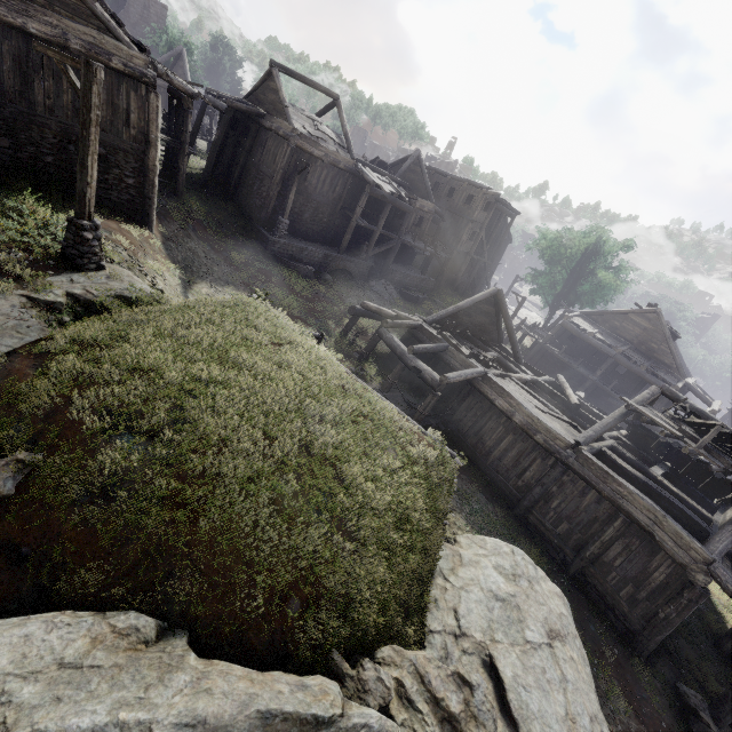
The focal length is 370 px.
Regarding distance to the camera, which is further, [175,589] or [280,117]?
[280,117]

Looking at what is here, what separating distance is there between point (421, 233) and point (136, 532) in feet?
105

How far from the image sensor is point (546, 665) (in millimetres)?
8203

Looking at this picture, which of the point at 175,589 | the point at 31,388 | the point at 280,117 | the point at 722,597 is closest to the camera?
the point at 175,589

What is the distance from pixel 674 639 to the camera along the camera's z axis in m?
12.7

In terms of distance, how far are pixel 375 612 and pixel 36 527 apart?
17.3 feet

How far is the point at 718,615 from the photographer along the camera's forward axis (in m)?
15.1

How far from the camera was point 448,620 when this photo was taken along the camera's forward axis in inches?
335

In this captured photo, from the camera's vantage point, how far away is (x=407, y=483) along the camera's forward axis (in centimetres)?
812

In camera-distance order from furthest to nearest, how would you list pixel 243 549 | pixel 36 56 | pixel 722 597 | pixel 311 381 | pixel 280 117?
pixel 280 117 → pixel 722 597 → pixel 36 56 → pixel 311 381 → pixel 243 549

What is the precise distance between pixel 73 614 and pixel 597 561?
568 inches

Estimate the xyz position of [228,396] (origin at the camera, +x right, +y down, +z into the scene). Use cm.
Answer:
(-276, 61, 732)

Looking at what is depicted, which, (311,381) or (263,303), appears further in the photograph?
(263,303)

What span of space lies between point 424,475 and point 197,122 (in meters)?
30.0

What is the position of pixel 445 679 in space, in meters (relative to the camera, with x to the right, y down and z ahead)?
(1.27, 5.03, 5.86)

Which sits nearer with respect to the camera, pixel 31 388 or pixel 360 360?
pixel 31 388

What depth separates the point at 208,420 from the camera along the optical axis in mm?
6734

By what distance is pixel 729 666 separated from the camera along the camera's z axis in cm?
1290

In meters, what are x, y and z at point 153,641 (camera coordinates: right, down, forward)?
(-2.65, 3.43, 4.57)

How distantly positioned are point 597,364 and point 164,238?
31221 mm

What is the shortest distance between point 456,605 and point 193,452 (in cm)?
717

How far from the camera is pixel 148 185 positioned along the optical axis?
14.9 m

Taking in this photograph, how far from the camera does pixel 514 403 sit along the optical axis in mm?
15141
